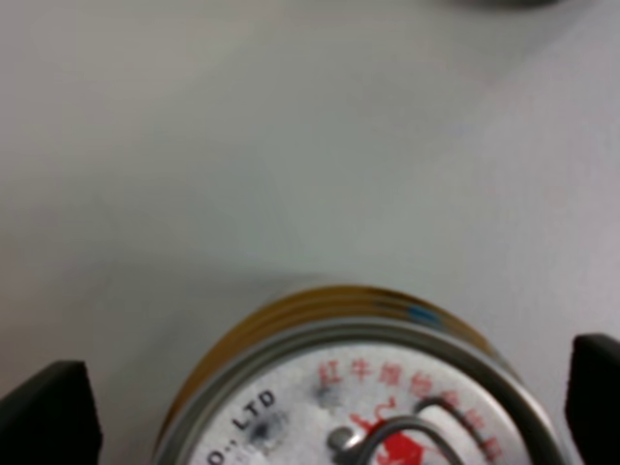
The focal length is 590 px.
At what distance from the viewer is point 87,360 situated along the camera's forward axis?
0.152m

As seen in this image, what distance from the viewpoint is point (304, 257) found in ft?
0.515

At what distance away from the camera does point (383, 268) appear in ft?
0.516

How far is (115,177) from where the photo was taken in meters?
0.157

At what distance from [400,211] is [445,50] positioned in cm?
4.6

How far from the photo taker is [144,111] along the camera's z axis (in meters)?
0.159

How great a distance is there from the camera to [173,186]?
158mm

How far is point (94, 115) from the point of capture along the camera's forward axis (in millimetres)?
159

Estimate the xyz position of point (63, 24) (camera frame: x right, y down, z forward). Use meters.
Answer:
(-0.068, -0.057, 0.160)

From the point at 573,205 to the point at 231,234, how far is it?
9.3 centimetres

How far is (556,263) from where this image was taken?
0.521ft

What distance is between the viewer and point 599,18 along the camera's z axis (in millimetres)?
165

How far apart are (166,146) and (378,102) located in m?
0.059

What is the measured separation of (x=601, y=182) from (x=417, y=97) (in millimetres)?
55

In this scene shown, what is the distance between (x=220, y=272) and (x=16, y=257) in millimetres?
53

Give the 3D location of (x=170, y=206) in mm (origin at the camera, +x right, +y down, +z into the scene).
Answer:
(-39, -8, 157)

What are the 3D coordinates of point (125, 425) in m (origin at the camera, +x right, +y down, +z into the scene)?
(-0.048, 0.048, 0.151)

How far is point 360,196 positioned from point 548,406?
0.243 ft
